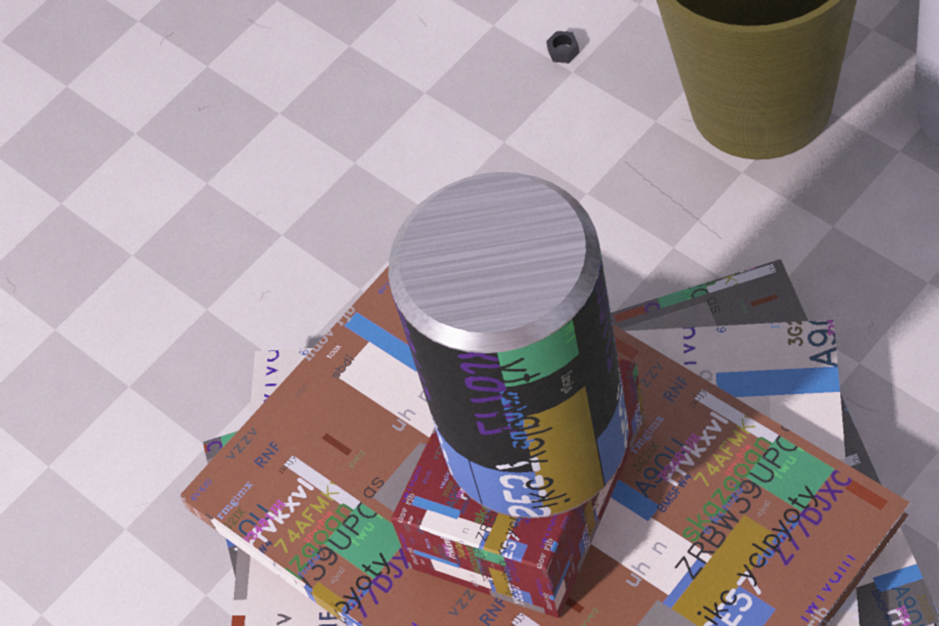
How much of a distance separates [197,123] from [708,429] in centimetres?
29.7

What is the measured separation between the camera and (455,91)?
937mm

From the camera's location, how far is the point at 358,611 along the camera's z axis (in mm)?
768

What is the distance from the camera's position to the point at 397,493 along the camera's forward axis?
0.791 m

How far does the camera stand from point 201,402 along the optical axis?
86.9 cm

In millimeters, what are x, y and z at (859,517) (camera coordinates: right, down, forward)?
(141, 74, 759)

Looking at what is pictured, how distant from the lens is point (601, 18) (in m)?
0.947

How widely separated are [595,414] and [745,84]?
0.208 m

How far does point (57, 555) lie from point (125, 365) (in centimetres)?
8.9

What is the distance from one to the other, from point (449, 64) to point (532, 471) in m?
0.301

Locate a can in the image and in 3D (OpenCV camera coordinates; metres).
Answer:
(513,341), at (0.013, 0.009, 0.629)

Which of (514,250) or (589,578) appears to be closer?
(514,250)

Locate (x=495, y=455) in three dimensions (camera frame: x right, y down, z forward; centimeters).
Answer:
(0.9, 4.7, 68.8)

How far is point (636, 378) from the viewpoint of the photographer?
76.3cm

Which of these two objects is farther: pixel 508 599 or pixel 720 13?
pixel 720 13

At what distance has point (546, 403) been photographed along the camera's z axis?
0.661 meters

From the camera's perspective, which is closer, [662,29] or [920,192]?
[920,192]

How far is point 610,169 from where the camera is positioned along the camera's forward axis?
2.960 feet
